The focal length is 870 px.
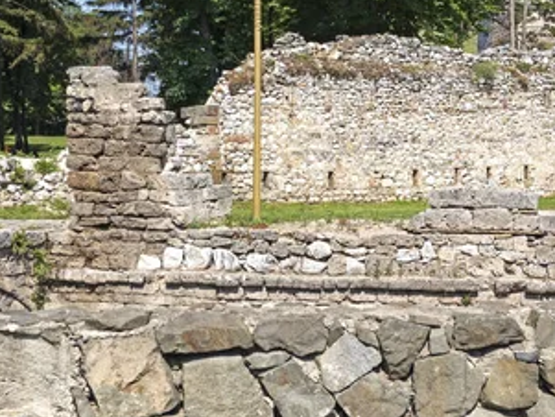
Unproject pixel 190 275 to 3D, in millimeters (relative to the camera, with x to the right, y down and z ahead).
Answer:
(-1203, 937, 12189)

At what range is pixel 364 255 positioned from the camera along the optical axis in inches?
487

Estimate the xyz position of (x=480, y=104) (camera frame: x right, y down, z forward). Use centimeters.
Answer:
(526, -270, 2259)

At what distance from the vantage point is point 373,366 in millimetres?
4039

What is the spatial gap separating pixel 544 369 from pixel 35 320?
7.99ft

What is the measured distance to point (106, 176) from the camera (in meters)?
12.7

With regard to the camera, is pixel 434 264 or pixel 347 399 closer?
pixel 347 399

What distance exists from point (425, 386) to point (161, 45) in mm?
25176

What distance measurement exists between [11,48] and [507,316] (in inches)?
1068

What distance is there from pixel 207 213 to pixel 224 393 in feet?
30.1

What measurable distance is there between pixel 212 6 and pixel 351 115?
285 inches

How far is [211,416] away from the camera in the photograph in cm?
407

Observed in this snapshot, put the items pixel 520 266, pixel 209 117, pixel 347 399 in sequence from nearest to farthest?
pixel 347 399 < pixel 520 266 < pixel 209 117

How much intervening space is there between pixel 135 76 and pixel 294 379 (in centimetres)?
4011

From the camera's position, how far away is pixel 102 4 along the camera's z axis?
5316 cm

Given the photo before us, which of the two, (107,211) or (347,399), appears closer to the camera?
(347,399)

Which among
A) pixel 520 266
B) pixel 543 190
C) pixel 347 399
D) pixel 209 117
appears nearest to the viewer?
pixel 347 399

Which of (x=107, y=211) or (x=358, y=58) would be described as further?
(x=358, y=58)

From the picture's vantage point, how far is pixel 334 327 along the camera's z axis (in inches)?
161

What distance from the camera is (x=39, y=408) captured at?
4.20 meters

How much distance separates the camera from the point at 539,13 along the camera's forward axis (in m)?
52.1

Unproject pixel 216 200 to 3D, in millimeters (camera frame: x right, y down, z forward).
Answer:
(-937, -127, 13528)

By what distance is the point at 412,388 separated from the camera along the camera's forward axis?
406 cm
